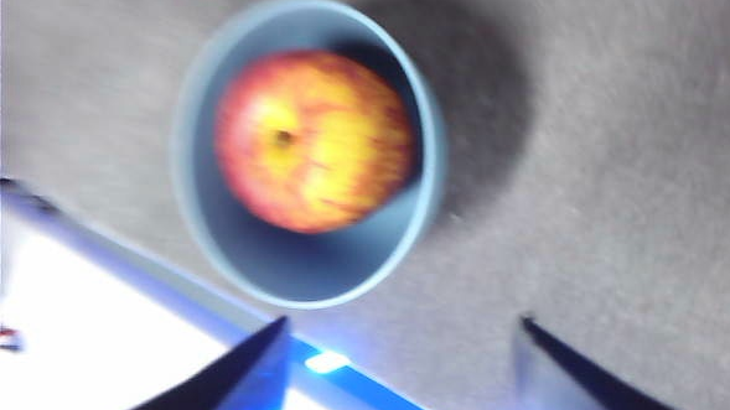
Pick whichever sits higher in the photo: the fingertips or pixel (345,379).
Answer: The fingertips.
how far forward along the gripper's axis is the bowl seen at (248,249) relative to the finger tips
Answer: 0.11 meters.
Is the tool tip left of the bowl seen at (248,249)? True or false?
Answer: False.
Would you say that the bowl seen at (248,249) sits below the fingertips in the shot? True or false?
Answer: False.
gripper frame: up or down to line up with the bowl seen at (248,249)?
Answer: Down.
